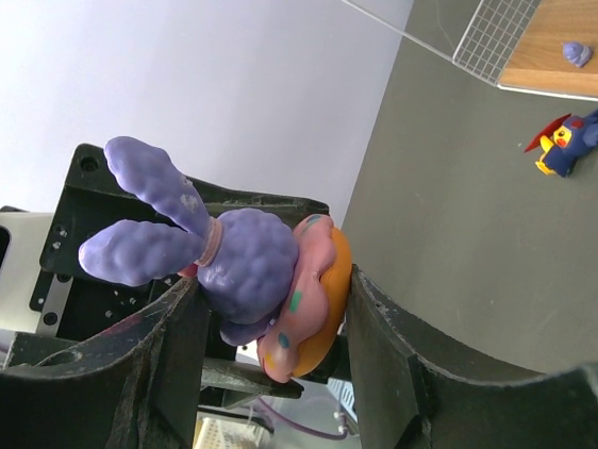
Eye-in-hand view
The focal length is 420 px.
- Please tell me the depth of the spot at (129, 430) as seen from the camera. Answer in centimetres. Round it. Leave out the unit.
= 6
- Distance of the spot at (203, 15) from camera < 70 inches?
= Yep
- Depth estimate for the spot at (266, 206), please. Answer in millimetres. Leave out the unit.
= 168
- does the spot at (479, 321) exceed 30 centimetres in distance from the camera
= Yep
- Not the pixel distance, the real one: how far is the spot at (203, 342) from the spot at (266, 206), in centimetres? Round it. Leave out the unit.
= 7
